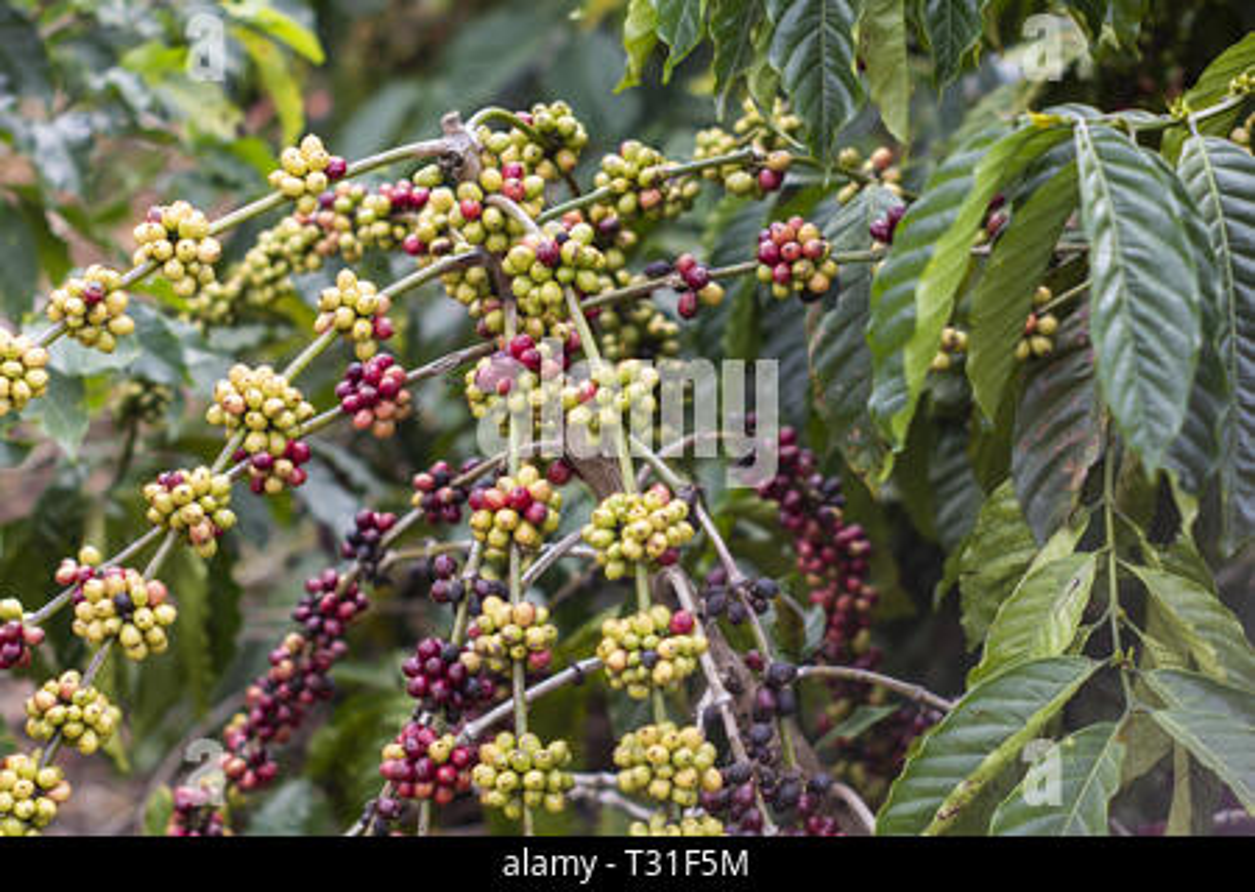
<question>As seen in the photo, which lies farther from the camera: the surface at (x=838, y=29) or the surface at (x=1103, y=207)? Tell me briefly.</question>
<answer>the surface at (x=838, y=29)</answer>
<question>Please give distance of the green leaf seen at (x=1139, y=291) from the surface at (x=704, y=413). Tell me briefly.</question>
<answer>I get 50 cm.</answer>
<question>Distance from the surface at (x=1103, y=207) to the surface at (x=514, y=294)? Tell me briefly.</question>
<answer>It's about 36 cm.</answer>
<question>If I'm looking through this camera, how far away is the green leaf seen at (x=1139, y=291)? Tell me briefly.</question>
<answer>The depth is 108 cm.</answer>
<question>Camera distance of the surface at (x=514, y=294)? Tell me briefly.</question>
<answer>Looks like 126 cm.</answer>
<question>Is the surface at (x=704, y=413) less than 90 cm out from the lens? Yes or no?</question>
<answer>no</answer>
